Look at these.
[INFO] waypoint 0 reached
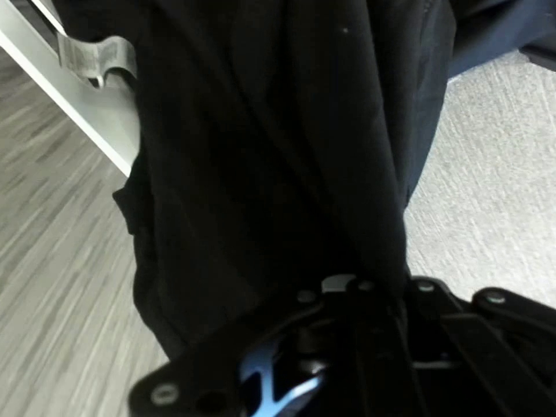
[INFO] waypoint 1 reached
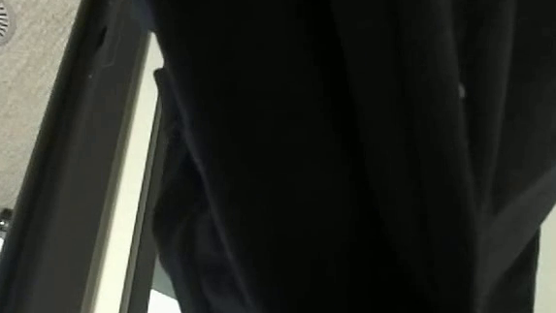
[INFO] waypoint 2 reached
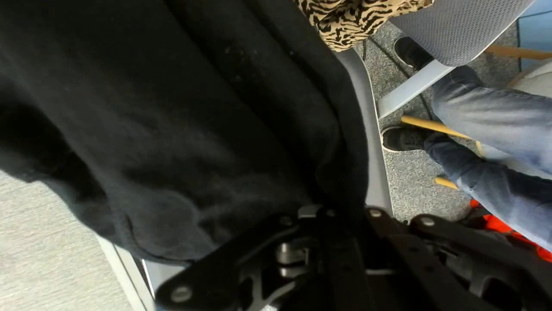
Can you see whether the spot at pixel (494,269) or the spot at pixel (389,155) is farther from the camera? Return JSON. {"answer": "spot at pixel (389,155)"}
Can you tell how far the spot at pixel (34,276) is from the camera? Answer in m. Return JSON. {"answer_m": 1.225}
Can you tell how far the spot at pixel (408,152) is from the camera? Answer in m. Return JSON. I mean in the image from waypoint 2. {"answer_m": 1.531}
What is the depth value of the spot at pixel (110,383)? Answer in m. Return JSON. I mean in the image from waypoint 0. {"answer_m": 0.522}
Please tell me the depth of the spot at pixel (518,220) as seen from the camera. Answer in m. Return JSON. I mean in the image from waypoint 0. {"answer_m": 1.336}
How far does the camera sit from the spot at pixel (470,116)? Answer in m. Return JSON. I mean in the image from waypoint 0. {"answer_m": 1.156}
